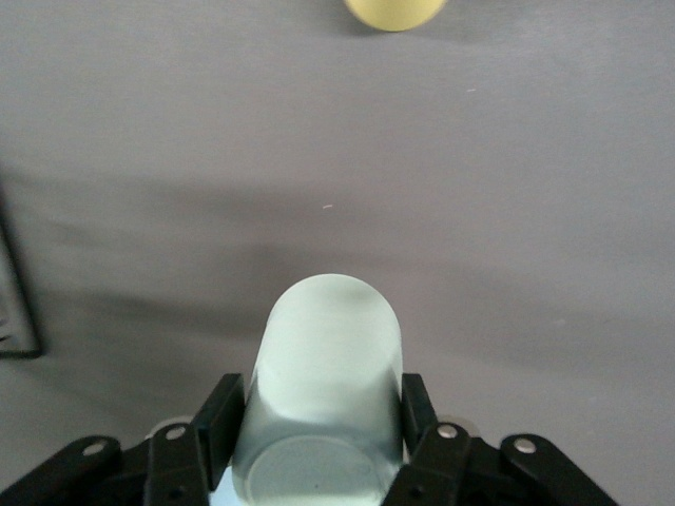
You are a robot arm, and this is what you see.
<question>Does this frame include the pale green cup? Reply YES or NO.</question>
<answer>YES</answer>
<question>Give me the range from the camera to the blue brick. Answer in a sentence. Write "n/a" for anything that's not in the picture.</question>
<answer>n/a</answer>
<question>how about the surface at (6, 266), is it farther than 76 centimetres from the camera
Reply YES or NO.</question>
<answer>NO</answer>
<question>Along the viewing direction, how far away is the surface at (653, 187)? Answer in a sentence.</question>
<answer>Along the camera's viewing axis, the surface at (653, 187) is 29.8 centimetres out.</answer>
